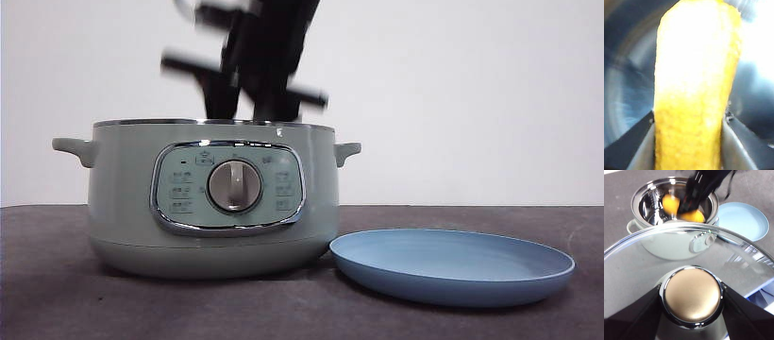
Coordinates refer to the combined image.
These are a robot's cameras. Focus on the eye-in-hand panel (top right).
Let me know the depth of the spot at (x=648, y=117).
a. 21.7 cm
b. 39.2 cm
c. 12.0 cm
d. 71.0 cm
c. 12.0 cm
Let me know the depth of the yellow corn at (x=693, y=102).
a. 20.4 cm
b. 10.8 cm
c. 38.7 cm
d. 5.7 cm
b. 10.8 cm
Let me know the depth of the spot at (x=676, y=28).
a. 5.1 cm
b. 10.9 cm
b. 10.9 cm
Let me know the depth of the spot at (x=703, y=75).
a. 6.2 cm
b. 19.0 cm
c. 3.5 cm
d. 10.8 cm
d. 10.8 cm
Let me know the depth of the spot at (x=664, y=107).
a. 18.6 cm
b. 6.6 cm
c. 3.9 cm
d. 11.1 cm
d. 11.1 cm
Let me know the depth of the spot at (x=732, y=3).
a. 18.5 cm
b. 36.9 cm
a. 18.5 cm
